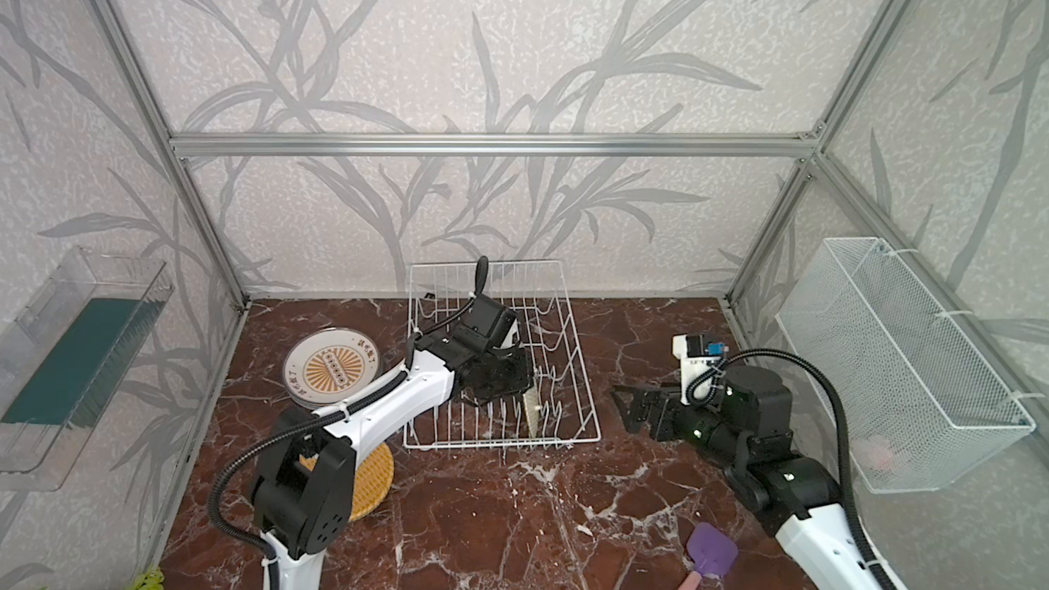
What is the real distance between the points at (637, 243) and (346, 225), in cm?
65.0
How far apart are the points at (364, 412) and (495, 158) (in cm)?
65.7
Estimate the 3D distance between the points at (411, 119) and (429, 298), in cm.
42.9
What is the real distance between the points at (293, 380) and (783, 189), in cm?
106.0
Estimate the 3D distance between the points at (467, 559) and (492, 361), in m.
0.343
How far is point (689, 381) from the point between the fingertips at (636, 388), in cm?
11.5
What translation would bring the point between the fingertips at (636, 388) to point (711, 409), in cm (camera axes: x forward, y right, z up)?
-11.8, 5.6, -1.6
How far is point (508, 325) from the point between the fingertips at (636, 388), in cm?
21.7
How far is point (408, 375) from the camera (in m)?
0.606
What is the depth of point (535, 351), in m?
1.097
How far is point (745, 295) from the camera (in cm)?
123.9
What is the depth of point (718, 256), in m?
1.207
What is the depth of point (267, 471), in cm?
52.3
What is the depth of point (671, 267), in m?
1.232
